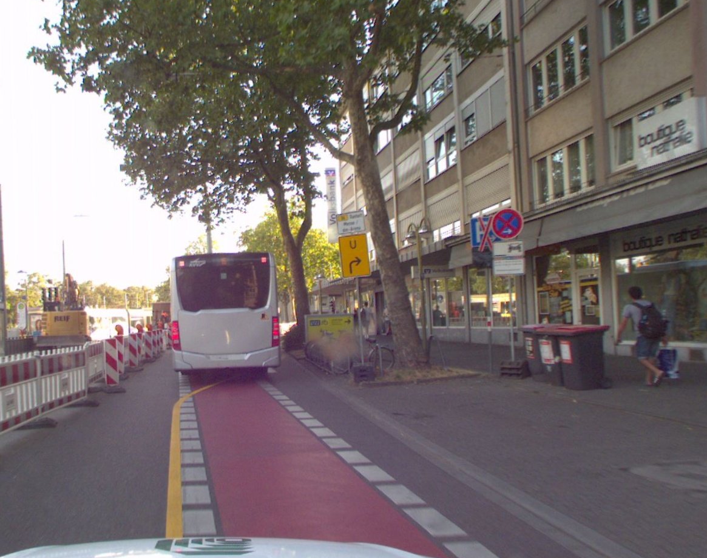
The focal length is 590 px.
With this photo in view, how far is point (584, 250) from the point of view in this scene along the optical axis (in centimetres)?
1921

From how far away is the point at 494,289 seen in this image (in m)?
23.2

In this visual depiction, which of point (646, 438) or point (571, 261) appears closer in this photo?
point (646, 438)

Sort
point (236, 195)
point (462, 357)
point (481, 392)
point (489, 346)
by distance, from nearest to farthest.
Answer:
point (481, 392) < point (462, 357) < point (489, 346) < point (236, 195)

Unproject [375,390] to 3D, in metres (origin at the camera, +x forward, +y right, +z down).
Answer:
(11.99, 0.30, 2.19)

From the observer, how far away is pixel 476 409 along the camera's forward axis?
9.64 m

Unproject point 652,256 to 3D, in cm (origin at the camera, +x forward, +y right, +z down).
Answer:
(1683, 685, -45)

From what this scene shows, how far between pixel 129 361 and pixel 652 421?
13.5 meters

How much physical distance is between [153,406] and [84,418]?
62.1 inches

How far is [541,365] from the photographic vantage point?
40.2ft

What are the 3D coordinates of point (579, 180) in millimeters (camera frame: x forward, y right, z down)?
(18509, 5756, -2595)

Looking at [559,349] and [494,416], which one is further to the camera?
[559,349]

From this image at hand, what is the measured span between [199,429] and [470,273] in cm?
1734

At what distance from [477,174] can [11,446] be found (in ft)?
64.7

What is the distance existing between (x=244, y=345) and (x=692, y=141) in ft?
28.5

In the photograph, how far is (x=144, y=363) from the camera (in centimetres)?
1986

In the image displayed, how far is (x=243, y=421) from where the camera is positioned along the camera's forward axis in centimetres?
843

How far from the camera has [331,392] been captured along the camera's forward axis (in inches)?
498

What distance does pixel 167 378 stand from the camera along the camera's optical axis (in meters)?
14.8

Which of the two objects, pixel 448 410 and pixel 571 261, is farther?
pixel 571 261

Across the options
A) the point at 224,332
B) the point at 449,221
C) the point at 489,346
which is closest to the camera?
the point at 224,332

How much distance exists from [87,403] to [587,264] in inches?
633

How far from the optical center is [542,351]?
11968 mm
